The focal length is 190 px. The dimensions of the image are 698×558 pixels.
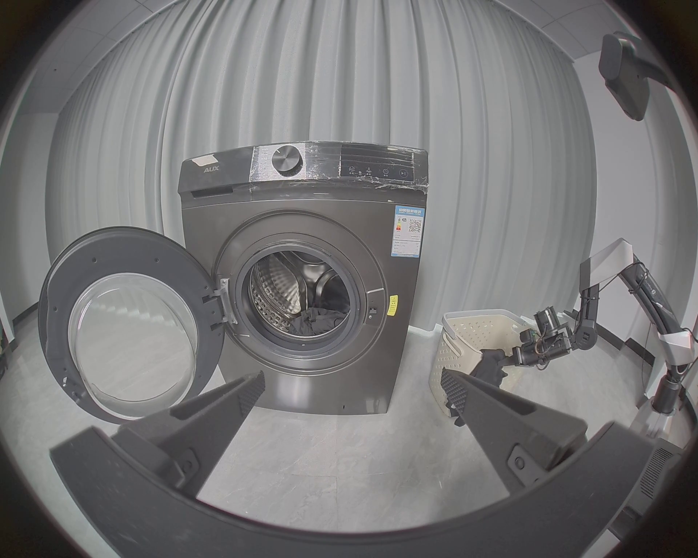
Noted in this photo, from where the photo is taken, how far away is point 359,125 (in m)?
0.77

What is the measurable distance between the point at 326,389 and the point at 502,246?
4.292 ft

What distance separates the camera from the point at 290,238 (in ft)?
1.34

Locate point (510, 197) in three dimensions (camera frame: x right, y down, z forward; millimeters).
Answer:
(1016, -507, 897)

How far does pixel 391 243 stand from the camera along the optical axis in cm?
40.6

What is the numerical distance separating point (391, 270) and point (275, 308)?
0.47 meters

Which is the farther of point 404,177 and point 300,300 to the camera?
point 300,300

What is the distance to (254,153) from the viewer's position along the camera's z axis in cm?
33.7

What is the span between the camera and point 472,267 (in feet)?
3.29

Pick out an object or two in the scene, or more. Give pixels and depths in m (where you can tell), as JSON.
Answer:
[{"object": "dark cloth", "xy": [317, 319], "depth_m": 0.617}, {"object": "drum", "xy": [299, 291], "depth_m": 0.759}, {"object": "open door", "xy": [131, 319]}]

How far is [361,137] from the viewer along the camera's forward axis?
2.578 feet

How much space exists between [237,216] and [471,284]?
4.160ft

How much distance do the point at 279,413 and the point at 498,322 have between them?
1.01 m

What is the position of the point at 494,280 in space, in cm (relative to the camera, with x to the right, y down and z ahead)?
(97.8, 2.0, 106.6)

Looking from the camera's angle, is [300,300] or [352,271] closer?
[352,271]

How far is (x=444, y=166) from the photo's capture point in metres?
0.85

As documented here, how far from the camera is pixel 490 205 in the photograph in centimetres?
92.0

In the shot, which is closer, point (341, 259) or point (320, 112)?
point (341, 259)
